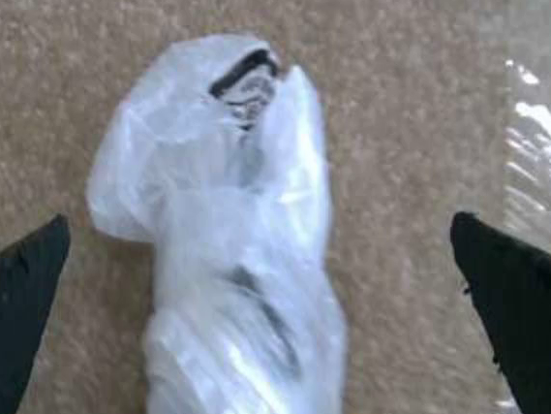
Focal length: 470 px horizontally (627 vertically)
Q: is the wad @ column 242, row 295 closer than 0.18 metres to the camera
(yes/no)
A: yes
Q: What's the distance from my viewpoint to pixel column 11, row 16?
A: around 155 millimetres
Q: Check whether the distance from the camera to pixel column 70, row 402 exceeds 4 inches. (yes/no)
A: yes
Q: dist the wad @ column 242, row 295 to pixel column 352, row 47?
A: around 108 millimetres
